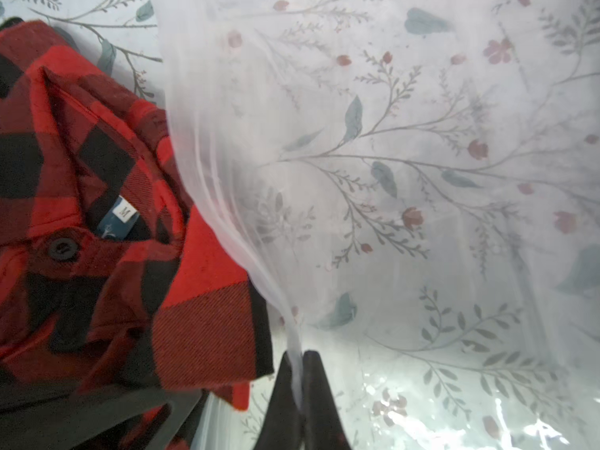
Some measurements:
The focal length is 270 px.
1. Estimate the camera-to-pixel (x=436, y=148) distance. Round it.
About 16 centimeters.
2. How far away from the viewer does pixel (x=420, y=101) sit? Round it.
About 16 centimeters.
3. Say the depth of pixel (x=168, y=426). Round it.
About 11 centimeters.
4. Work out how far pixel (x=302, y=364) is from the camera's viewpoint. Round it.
About 9 centimeters.
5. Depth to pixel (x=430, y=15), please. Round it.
About 17 centimeters.
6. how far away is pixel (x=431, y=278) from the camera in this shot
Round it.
About 15 centimeters.
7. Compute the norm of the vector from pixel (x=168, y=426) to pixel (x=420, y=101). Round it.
About 20 centimeters.
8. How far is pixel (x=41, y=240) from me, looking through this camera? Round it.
About 14 centimeters.
